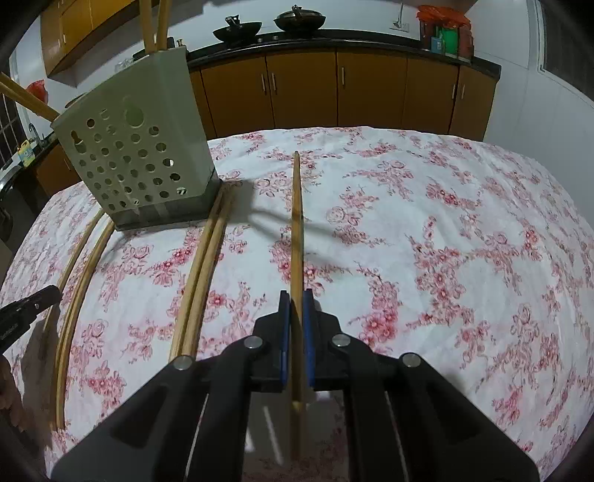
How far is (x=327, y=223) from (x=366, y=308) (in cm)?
7.5

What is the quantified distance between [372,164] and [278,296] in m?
0.177

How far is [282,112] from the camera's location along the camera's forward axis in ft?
3.919

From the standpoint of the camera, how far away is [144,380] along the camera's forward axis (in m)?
0.101

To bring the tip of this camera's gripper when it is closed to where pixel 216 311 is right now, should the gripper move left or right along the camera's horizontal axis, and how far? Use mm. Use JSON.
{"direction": "left", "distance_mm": 51}

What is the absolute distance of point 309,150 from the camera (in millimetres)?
253

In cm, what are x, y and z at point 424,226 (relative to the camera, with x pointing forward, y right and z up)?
(16.6, 10.5, 1.2)

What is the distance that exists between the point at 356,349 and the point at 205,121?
1498mm

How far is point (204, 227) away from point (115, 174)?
98 millimetres

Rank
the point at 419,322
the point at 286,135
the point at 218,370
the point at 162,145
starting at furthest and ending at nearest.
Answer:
the point at 286,135 > the point at 162,145 > the point at 419,322 > the point at 218,370

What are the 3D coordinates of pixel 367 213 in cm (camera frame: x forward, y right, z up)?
(18.1, 5.9, 2.4)

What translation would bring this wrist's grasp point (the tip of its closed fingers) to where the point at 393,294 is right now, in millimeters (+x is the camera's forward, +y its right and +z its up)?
(2, 60, 4)

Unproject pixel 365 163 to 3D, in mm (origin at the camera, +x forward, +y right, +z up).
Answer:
(231, 76, 85)

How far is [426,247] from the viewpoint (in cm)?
15.2

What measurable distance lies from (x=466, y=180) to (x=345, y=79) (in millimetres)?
1171

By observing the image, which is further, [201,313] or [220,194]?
[220,194]

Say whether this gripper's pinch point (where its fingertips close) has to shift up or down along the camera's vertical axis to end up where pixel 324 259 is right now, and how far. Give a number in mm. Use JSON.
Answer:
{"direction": "up", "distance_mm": 24}

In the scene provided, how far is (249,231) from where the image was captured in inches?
6.94

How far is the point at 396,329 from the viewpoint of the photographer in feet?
0.380

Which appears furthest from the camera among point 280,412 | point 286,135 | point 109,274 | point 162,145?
point 286,135

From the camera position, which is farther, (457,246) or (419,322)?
(457,246)

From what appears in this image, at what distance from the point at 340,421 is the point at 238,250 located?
13.2cm

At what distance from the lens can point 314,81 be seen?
1.040 meters

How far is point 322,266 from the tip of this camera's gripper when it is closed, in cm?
3.4

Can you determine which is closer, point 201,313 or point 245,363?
point 245,363

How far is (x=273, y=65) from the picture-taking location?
3.158ft

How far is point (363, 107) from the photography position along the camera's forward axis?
3.783 ft
